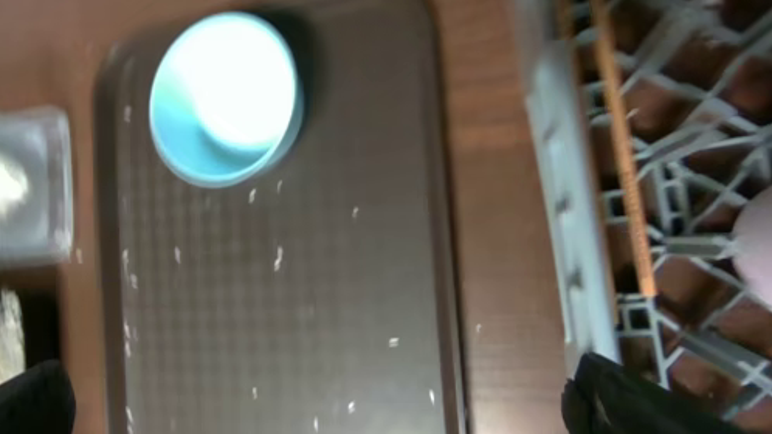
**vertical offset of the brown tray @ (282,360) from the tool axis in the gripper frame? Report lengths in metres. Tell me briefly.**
It's 0.189 m down in the gripper's frame.

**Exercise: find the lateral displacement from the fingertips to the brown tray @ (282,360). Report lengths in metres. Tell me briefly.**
0.024 m left to line up with the brown tray.

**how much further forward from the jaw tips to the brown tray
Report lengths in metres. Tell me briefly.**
Approximately 0.235 m.

